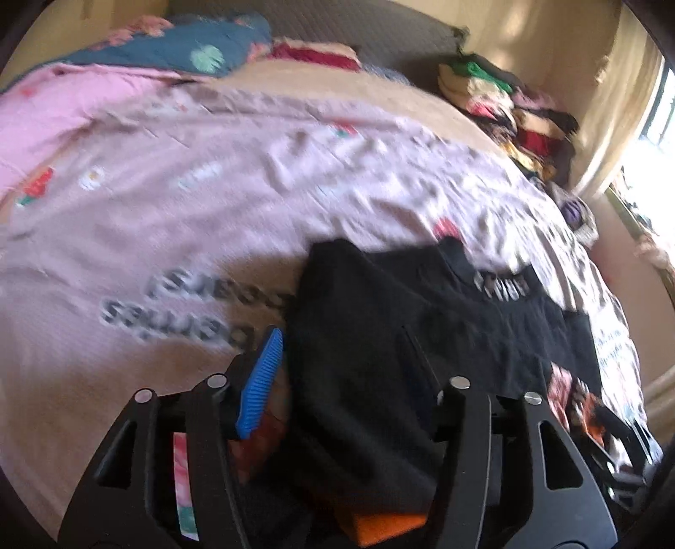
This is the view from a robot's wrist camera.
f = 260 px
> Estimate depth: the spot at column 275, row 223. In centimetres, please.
21.1 centimetres
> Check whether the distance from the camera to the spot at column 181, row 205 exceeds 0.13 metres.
Yes
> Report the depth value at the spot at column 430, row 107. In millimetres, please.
908 millimetres
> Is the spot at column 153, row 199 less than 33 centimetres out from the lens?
Yes
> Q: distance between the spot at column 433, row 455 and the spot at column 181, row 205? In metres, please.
0.260 metres
